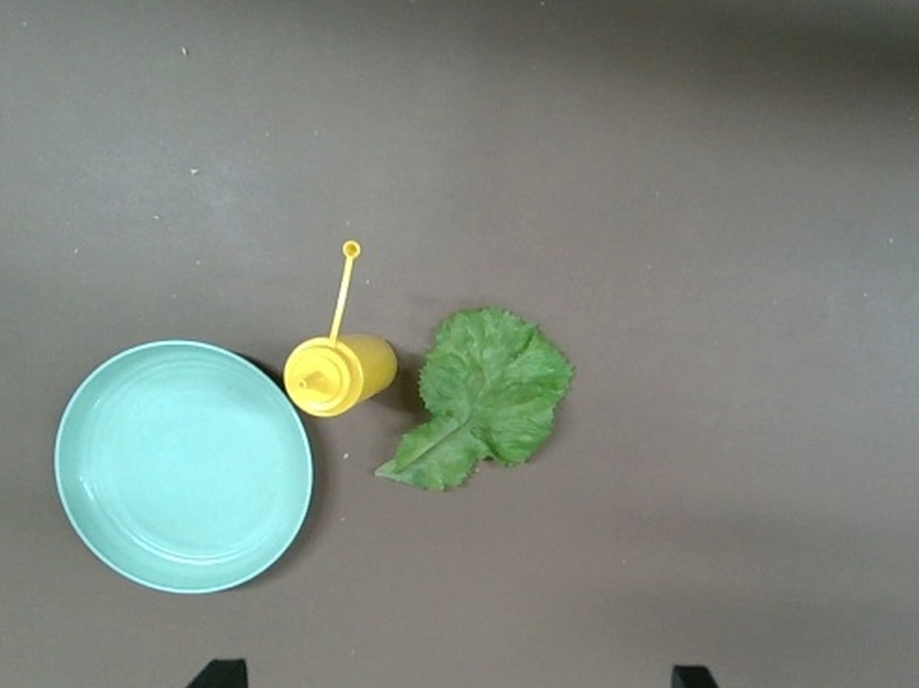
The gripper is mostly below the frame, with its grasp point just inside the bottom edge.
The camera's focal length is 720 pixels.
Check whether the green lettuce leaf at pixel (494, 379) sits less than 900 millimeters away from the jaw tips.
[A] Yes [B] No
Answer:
[A]
